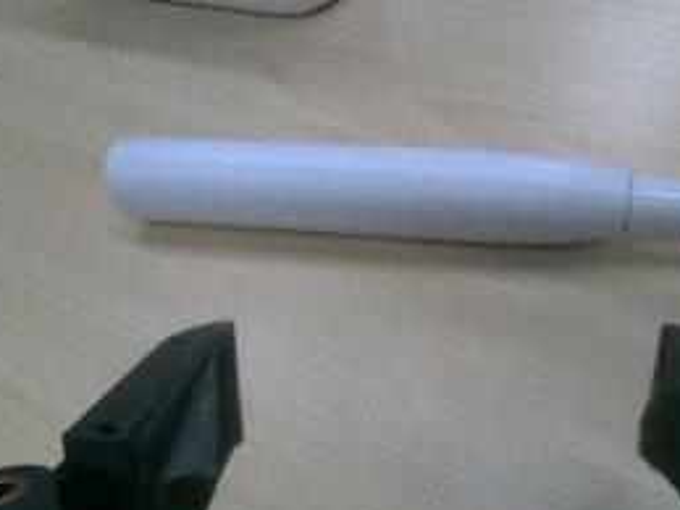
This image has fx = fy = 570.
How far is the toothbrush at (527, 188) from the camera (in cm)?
15.1
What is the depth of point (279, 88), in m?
0.22
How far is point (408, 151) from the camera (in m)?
0.16
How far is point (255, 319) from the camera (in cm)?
16.2
